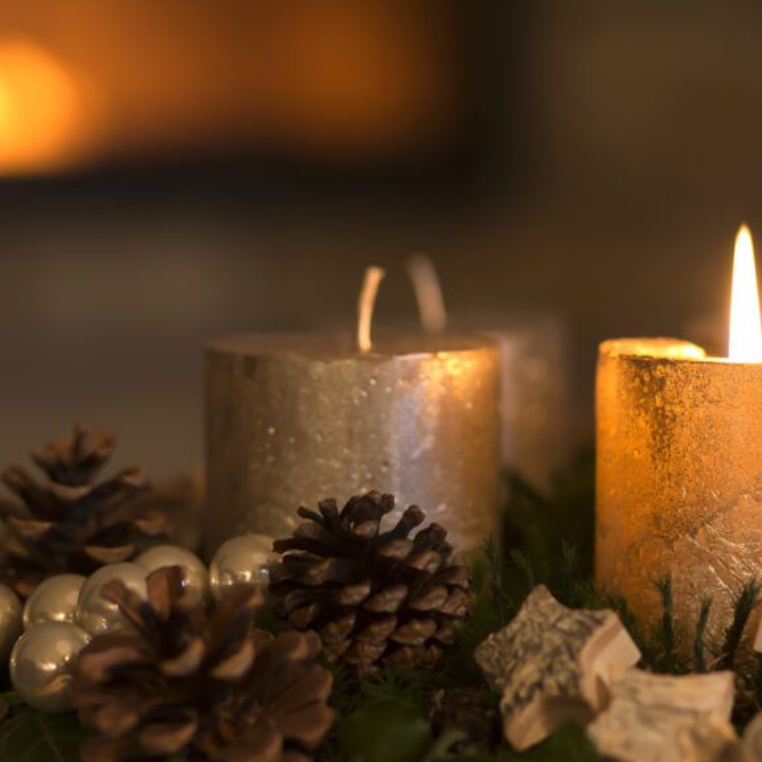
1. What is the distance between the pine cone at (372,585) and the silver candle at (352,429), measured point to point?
About 56 millimetres.
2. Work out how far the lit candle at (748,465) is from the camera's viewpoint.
I'd say 471 millimetres.
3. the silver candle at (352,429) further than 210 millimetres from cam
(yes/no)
Yes.
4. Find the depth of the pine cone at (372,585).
It's about 464 millimetres away.
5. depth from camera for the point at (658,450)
I'd estimate 477 millimetres.
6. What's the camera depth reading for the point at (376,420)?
The camera is 507 millimetres from the point at (376,420).
